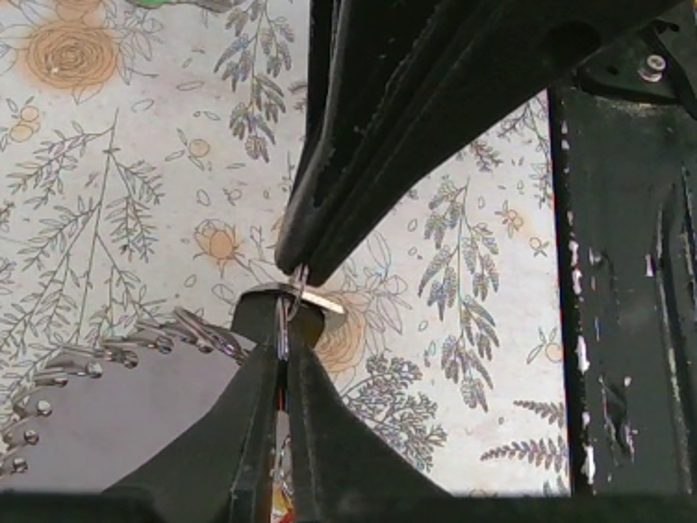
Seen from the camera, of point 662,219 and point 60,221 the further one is point 662,219.
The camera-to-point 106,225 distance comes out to 29 cm.
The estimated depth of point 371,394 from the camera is 29 cm.
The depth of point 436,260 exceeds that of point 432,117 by 20 cm.
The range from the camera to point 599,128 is 37 cm.
